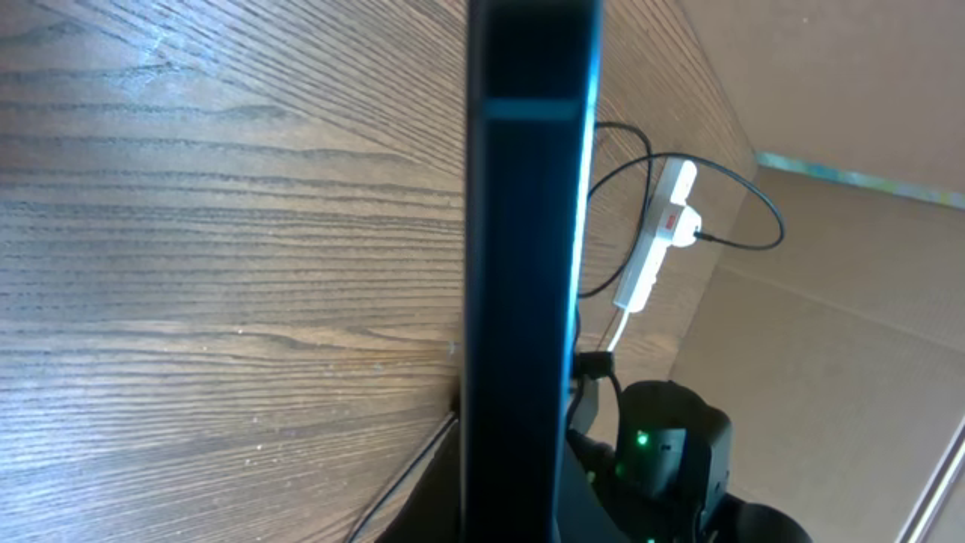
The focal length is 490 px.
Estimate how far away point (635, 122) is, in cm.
52.8
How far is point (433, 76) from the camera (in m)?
0.31
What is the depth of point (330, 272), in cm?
30.5
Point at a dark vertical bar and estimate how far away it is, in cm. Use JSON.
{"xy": [534, 36], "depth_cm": 4.3}
